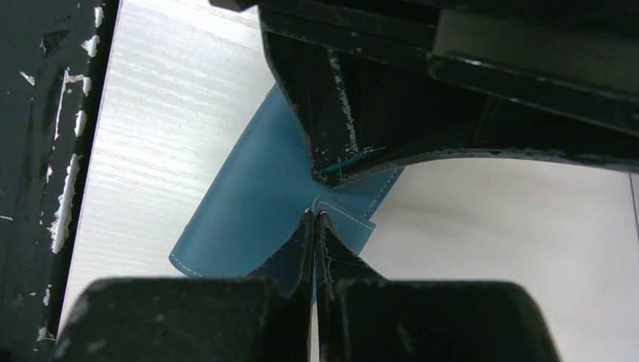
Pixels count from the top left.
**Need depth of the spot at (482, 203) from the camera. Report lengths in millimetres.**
~195 mm.

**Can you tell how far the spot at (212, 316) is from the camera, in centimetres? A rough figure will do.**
~3 cm.

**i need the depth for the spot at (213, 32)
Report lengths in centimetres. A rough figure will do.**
~15 cm.

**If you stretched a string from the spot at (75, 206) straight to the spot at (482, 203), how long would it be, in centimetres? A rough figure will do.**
~22 cm.

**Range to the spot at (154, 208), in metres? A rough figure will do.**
~0.16 m.

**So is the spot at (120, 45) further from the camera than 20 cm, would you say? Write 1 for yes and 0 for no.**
0

